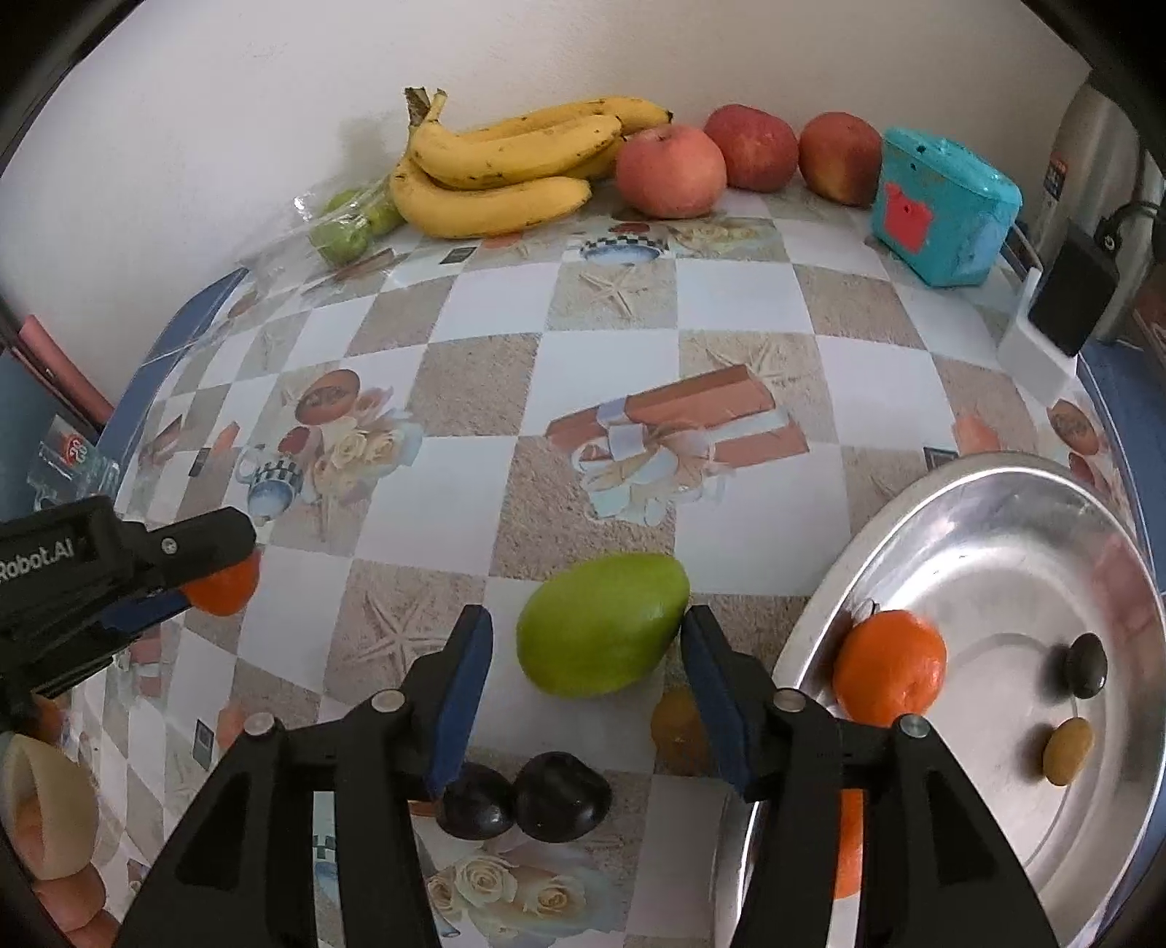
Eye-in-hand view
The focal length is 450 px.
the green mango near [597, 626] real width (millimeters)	50
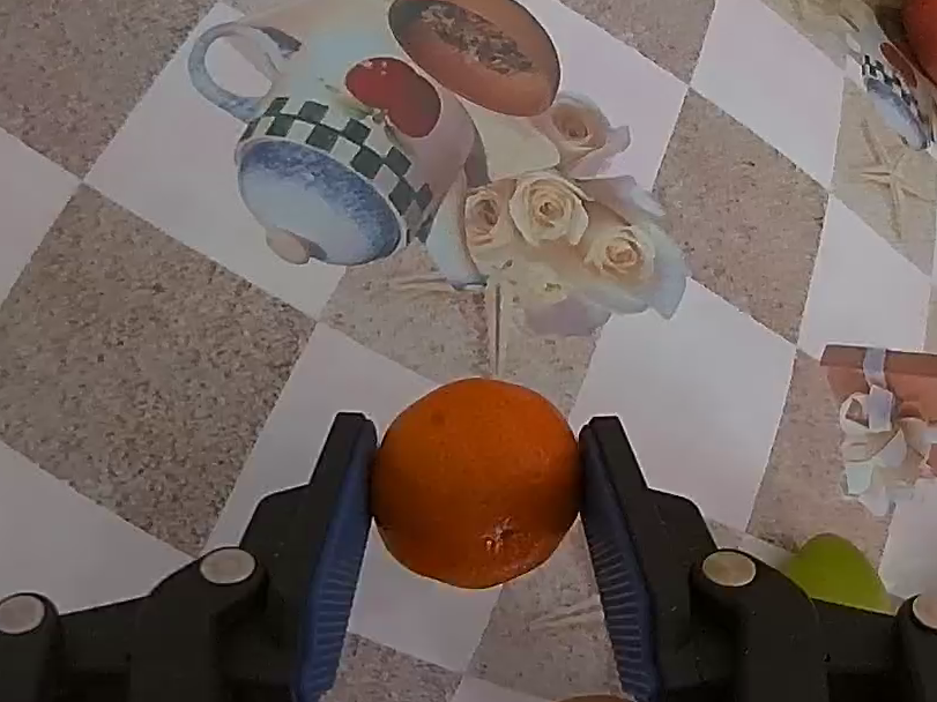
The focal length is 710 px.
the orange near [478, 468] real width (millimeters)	36
